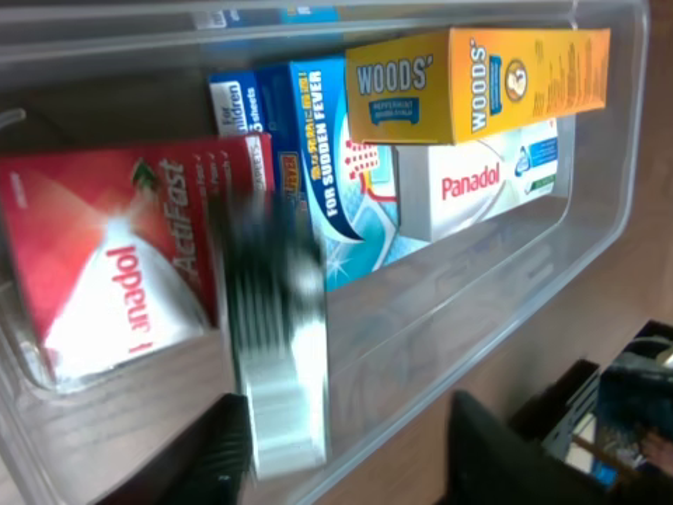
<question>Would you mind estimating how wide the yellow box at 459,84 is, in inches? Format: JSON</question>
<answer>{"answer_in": 1.5}</answer>
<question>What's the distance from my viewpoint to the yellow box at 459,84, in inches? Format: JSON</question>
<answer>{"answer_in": 6.5}</answer>
